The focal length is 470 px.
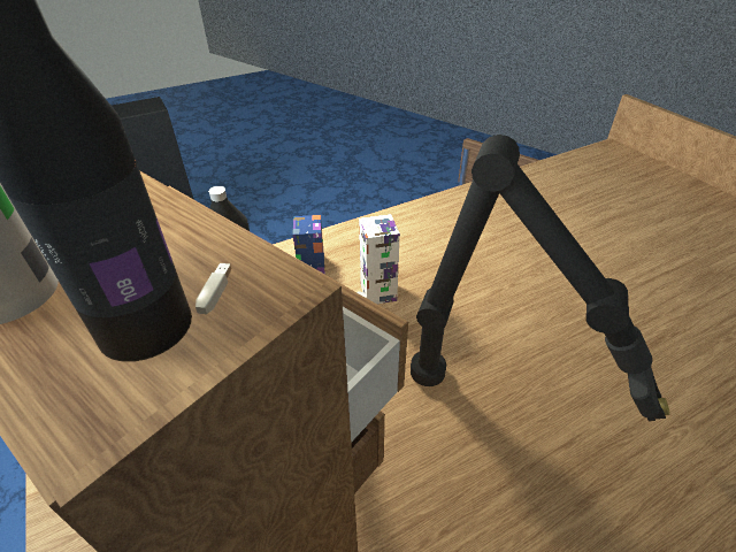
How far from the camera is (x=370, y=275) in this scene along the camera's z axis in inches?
41.07

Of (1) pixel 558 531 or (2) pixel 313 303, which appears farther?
(1) pixel 558 531

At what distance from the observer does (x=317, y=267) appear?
1170 mm

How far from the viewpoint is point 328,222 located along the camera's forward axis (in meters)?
2.910

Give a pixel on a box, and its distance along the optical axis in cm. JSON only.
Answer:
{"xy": [308, 240], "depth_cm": 111.4}

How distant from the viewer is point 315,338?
346mm

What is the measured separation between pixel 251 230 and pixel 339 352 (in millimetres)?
2583

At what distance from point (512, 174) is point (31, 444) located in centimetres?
54.5

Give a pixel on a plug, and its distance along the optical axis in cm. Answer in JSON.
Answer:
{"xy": [213, 289], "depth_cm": 32.8}

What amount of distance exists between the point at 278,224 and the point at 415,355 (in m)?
2.106

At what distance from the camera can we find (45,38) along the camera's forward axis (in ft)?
0.646

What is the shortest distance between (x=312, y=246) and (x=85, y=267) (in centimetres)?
88.6

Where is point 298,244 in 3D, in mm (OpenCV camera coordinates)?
(-165, -75, 1118)

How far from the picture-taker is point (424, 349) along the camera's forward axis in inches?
34.80

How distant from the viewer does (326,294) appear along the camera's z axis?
13.24 inches

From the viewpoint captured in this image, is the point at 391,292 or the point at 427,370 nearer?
the point at 427,370

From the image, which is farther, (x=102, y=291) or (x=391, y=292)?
(x=391, y=292)

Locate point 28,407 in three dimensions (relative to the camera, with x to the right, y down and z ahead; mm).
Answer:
(-194, 75, 269)

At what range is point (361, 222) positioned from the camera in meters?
1.015
